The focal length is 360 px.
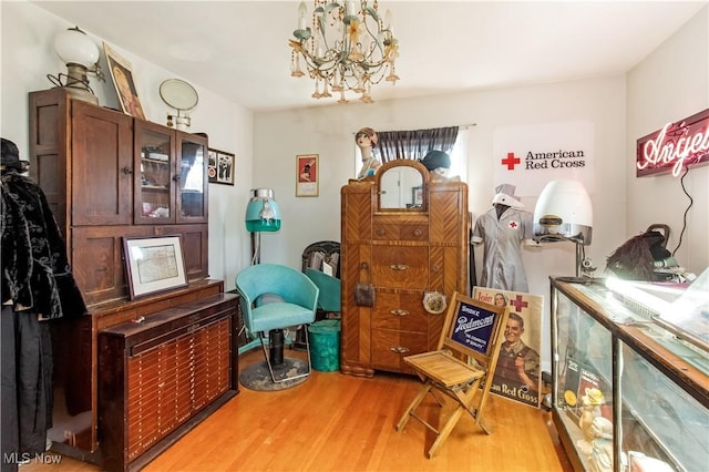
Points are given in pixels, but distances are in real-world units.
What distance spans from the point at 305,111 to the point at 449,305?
8.40 feet

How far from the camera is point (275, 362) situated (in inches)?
125

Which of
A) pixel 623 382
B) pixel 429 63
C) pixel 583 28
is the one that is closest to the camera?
pixel 623 382

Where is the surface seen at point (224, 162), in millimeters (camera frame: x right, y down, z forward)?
(-1315, -744, 3635)

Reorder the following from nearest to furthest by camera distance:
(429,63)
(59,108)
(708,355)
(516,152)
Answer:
1. (708,355)
2. (59,108)
3. (429,63)
4. (516,152)

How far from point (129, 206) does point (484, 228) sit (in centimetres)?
267

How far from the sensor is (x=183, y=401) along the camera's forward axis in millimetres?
2230

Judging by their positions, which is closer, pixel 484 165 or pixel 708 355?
pixel 708 355

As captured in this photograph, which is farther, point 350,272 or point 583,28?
point 350,272

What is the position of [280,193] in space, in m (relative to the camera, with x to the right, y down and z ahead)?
(-0.82, -0.48, 4.03)

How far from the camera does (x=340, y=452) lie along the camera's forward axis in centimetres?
208

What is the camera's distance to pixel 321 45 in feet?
7.86

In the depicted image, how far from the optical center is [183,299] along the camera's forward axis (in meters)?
2.46

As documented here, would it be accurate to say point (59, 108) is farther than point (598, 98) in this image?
No

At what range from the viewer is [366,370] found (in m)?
3.04

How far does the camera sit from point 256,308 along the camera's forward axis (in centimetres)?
304

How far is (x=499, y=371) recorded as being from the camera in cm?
275

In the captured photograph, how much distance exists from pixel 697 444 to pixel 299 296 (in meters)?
2.61

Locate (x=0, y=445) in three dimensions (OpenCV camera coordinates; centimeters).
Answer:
(-162, 96, 165)

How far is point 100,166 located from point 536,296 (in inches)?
117

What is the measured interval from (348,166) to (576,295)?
2.49 meters

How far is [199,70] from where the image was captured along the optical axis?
2939mm

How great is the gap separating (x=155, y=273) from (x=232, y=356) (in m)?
0.84
